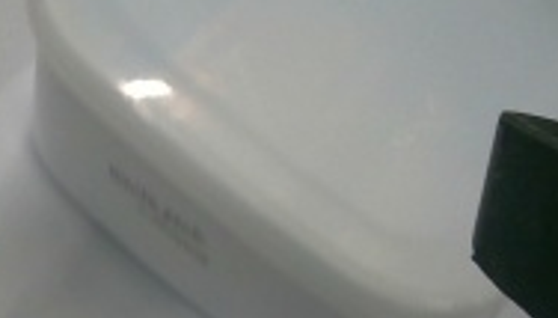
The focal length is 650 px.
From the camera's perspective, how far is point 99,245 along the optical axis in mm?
162

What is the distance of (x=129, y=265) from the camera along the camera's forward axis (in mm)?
163

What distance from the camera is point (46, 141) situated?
16.3 cm

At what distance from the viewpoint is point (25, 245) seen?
15.4 cm

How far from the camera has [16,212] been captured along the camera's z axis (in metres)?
0.16

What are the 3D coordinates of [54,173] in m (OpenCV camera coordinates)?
(-0.060, 0.004, 0.166)

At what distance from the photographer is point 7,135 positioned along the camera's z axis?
16.6 cm

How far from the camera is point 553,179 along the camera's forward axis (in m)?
0.09

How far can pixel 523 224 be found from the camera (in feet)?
0.32

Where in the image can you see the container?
[319,52]
